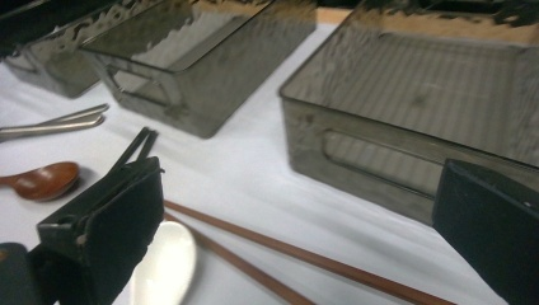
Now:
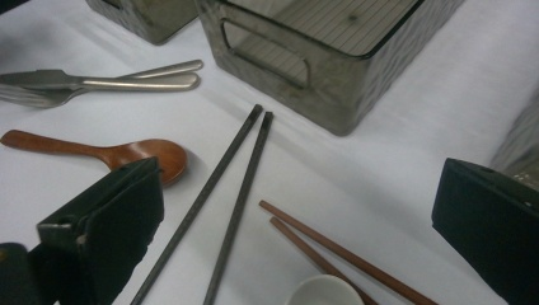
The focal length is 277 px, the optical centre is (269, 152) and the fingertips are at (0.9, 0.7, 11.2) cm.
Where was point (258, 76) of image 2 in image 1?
[144, 106]
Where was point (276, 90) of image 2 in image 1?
[161, 115]
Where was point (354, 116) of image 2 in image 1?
[210, 120]
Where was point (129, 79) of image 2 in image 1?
[43, 124]
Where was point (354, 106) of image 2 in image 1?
[203, 111]
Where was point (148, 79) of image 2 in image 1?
[60, 123]
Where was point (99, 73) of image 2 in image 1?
[17, 123]
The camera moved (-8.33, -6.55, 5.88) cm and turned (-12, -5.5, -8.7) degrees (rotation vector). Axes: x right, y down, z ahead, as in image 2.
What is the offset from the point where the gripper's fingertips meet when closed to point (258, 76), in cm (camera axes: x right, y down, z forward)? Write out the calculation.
Match in image 1: (144, 106)
Lens distortion: small
Corrected for the turn = (144, 106) rotated by (12, 5.5, 8.7) degrees = (181, 29)
Shift in x = 181 - 258 = -77 px
Pixels from centre = 181 - 269 = -88 px
Depth = (focal length * move right - pixels from centre * move ahead) / shift = (277 * (-8.33) - (-88) * 5.88) / (-77) = (-2307.41 - (-517.44)) / (-77) = -1789.97 / (-77) = 23.2 cm
Right of the camera = (x - centre x) * depth / focal length = (258 - 269) * 23.2 / 277 = -0.9 cm
Down from the camera = (y - centre y) * depth / focal length = (76 - 152) * 23.2 / 277 = -6.4 cm
From the fingertips = (right, down, depth) - fingertips = (-0.9, -6.4, 23.2) - (0.9, 0.7, 11.2) = (-1.8, -7.1, 12.0) cm
Would closing now pinch that exact spot? no
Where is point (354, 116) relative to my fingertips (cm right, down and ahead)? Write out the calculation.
Match in image 1: (210, 120)
Lens distortion: small
Corrected for the turn = (210, 120) rotated by (12, 5.5, 8.7) degrees = (245, 53)
Shift in x = 245 - 354 = -109 px
Pixels from centre = 245 - 269 = -24 px
Depth = (focal length * move right - pixels from centre * move ahead) / shift = (277 * (-8.33) - (-24) * 5.88) / (-109) = (-2307.41 - (-141.12)) / (-109) = -2166.29 / (-109) = 19.9 cm
Right of the camera = (x - centre x) * depth / focal length = (354 - 269) * 19.9 / 277 = 6.1 cm
Down from the camera = (y - centre y) * depth / focal length = (116 - 152) * 19.9 / 277 = -2.6 cm
From the fingertips = (right, down, depth) - fingertips = (6.1, -2.6, 19.9) - (0.9, 0.7, 11.2) = (5.2, -3.3, 8.7) cm
Would closing now pinch that exact spot? no
